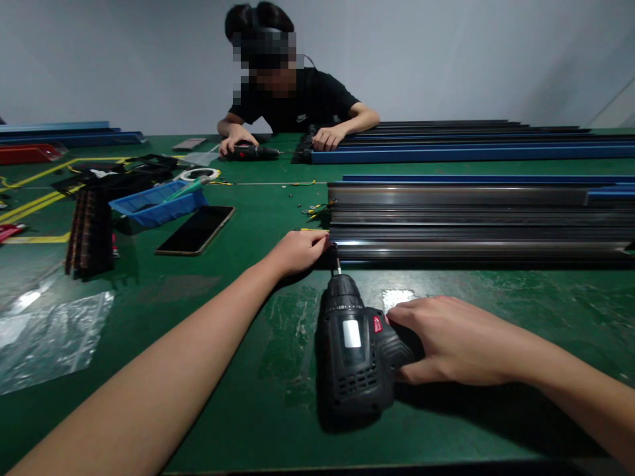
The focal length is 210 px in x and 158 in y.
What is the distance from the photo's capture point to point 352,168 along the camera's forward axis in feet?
2.163

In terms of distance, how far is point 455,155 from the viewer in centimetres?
60.2

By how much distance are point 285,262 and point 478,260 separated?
1.001ft

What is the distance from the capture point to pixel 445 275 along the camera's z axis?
12.36 inches

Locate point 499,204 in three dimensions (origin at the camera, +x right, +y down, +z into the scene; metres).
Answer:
(0.361, -0.087, 0.391)

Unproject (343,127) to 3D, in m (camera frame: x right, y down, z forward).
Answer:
(0.088, -0.479, 0.680)

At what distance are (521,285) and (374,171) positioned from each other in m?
0.515

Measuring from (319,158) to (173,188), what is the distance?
0.403 metres

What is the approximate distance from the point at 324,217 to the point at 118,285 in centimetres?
35.6

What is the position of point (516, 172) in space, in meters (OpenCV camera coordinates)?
(0.615, -0.270, 0.604)

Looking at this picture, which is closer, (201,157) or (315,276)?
(315,276)

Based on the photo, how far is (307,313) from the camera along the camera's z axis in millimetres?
282

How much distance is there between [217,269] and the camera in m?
0.356

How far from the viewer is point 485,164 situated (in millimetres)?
611

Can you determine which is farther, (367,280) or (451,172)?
(451,172)

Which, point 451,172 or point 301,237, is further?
point 451,172

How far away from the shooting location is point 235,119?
902 mm

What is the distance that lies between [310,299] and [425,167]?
2.047 ft

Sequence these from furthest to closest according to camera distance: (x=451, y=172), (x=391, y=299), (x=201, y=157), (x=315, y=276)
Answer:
(x=201, y=157)
(x=451, y=172)
(x=315, y=276)
(x=391, y=299)

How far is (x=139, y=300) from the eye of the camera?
0.318 metres

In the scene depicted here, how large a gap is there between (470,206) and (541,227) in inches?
4.60

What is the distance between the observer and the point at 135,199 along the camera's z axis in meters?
0.470

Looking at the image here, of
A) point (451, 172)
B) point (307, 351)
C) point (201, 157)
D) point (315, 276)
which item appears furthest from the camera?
point (201, 157)
